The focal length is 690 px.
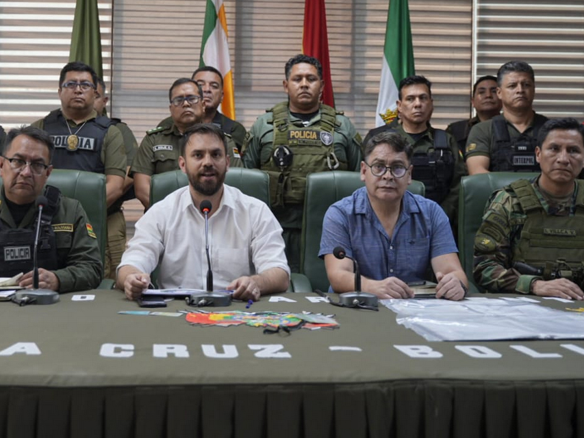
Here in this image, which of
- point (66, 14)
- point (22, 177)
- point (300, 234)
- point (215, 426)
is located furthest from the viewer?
point (66, 14)

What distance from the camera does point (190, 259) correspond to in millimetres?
2732

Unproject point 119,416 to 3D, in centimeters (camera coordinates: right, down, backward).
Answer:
(-31, 36, -122)

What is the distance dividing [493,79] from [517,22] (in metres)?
1.53

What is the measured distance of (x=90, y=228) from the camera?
2799 millimetres

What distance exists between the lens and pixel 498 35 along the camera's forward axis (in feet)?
19.5

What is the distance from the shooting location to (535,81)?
605 centimetres

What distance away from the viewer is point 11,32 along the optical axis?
18.0 ft

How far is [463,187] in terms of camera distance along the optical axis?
320cm

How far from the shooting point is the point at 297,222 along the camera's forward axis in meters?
3.86

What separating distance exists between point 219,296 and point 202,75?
2.56m

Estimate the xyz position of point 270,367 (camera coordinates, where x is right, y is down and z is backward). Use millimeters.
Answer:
(-41, 285, -1330)

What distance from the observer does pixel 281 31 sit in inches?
227

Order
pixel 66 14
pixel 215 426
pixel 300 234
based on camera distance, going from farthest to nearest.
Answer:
pixel 66 14
pixel 300 234
pixel 215 426

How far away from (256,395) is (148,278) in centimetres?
104

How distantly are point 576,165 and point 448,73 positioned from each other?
313 centimetres

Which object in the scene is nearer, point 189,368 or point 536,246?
point 189,368

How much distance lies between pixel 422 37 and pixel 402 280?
3697 mm

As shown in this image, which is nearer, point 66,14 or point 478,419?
point 478,419

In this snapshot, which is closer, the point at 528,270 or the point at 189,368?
the point at 189,368

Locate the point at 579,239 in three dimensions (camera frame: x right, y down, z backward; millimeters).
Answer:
(1163, 85, -2912)

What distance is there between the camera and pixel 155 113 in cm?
562

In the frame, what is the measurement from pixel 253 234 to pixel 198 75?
1.93m
